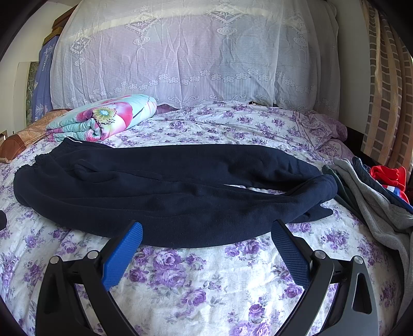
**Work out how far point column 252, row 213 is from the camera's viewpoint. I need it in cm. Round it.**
18 centimetres

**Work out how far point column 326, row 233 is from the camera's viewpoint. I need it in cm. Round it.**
19 centimetres

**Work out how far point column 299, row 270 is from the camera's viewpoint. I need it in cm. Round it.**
7 centimetres

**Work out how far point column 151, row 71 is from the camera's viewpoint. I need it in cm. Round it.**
65 centimetres

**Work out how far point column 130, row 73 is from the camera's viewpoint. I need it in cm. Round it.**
64 centimetres

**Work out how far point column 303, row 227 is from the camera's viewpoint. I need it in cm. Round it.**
20 centimetres

